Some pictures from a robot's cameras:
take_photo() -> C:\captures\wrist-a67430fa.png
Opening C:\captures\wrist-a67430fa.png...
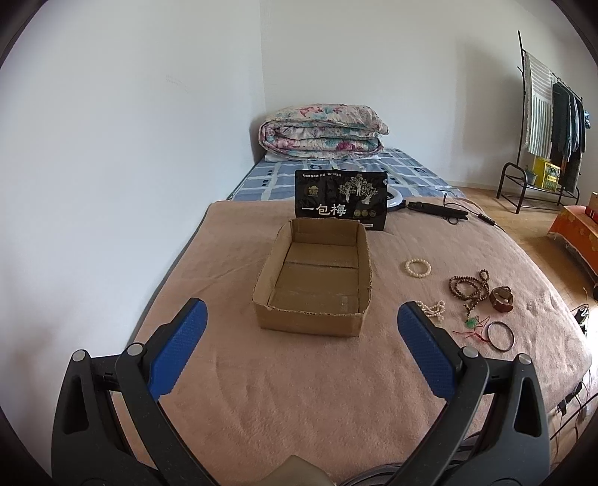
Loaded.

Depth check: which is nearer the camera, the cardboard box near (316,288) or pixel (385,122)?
The cardboard box near (316,288)

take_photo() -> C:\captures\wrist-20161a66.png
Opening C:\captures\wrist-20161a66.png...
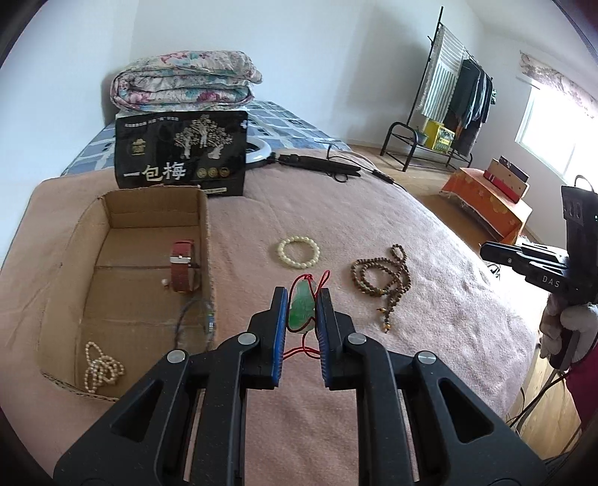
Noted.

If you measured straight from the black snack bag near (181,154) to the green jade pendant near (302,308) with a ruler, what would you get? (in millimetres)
~333 millimetres

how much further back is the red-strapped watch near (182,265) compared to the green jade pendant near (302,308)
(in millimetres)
~80 millimetres

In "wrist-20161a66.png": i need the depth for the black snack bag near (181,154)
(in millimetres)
~327 millimetres

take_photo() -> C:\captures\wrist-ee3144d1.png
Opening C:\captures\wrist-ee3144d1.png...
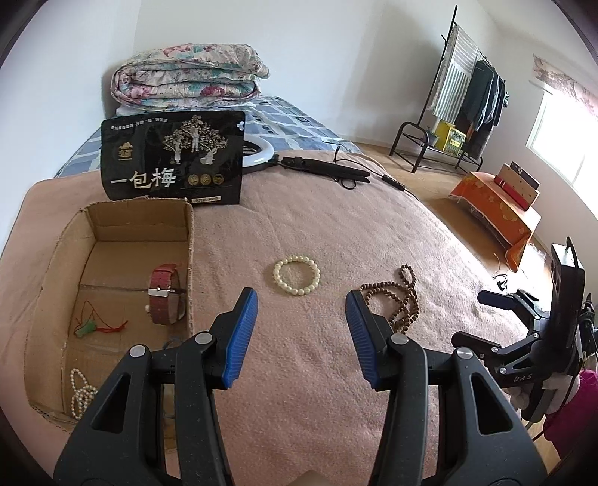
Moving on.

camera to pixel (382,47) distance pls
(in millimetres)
~1335 millimetres

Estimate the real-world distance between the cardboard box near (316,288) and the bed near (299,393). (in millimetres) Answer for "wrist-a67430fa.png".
~197 millimetres

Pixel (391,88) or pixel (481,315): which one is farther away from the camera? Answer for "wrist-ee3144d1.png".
Pixel (391,88)

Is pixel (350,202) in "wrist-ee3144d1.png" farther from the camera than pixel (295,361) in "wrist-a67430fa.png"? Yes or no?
Yes

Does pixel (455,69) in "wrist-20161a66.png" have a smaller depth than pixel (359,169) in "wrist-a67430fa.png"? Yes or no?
No

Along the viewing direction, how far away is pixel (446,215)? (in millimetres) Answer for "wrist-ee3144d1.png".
~1297 millimetres

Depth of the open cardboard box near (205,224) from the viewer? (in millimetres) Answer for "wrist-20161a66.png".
~244 millimetres

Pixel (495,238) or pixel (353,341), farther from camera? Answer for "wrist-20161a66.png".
Pixel (495,238)

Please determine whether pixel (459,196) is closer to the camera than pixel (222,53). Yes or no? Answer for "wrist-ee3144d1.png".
No

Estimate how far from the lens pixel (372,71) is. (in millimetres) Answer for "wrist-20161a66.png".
~1579 millimetres

